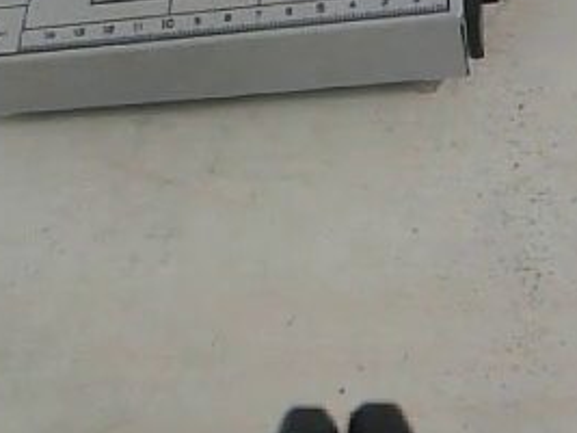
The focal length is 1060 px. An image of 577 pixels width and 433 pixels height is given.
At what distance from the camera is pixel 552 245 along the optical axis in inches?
12.39

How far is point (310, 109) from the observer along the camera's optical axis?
14.16 inches

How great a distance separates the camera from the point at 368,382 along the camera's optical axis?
30.9 cm

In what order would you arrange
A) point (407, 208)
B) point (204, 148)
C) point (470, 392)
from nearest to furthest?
point (470, 392) < point (407, 208) < point (204, 148)

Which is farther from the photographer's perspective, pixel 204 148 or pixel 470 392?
pixel 204 148

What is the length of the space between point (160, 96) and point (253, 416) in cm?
11.6

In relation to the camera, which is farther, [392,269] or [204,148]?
[204,148]

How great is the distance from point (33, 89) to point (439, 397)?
0.172 m

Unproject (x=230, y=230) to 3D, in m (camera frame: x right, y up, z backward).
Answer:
(-0.019, -0.004, -0.344)

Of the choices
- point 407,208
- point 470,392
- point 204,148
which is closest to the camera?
point 470,392

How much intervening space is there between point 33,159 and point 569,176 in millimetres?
183

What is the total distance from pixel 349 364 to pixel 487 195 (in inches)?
2.68

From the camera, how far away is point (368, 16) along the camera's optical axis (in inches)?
12.78

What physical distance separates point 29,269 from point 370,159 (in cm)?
11.8

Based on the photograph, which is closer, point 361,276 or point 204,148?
point 361,276

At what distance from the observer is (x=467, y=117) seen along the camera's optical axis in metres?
0.343

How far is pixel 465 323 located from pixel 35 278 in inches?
5.58

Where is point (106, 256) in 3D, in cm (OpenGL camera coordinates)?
(-5.9, -1.3, -35.1)

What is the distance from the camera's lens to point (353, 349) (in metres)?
0.315

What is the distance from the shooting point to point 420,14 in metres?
0.320

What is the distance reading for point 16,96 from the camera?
0.368 metres

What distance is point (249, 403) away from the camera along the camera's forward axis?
1.033 feet

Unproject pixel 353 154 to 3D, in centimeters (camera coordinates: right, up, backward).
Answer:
(2.1, 2.0, -34.7)
